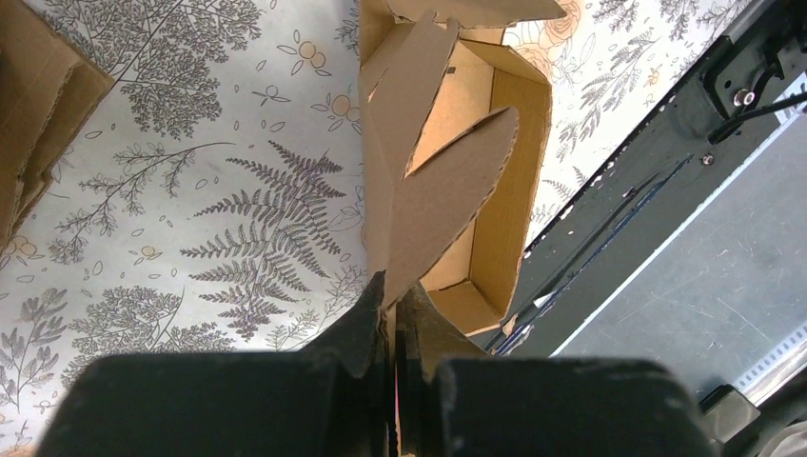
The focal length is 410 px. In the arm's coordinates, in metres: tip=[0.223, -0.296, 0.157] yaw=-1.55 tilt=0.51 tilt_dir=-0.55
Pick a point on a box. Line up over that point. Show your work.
Box: pixel (54, 85)
Spot straight below the gripper: (339, 171)
Gap right in the picture ≈ -0.122 m
Gap up in the picture ≈ 0.065 m
Picture right, in the arm's axes = (cos(yaw), sin(yaw)) = (cos(-1.55), sin(-1.55)) = (0.021, -1.000)
Picture up, in the arm's axes = (-sin(yaw), cos(yaw)) = (1.000, 0.021)
Move = gap right × picture right + gap up × picture up = -0.122 × (0.021, -1.000) + 0.065 × (1.000, 0.021) = (0.062, 0.123) m
New position = tip + move = (0.223, -0.296) + (0.062, 0.123) = (0.285, -0.173) m
Distance to move = √(0.062² + 0.123²) = 0.138 m
Lined up before moving (within 0.02 m)? 0.138 ≥ 0.02, so no
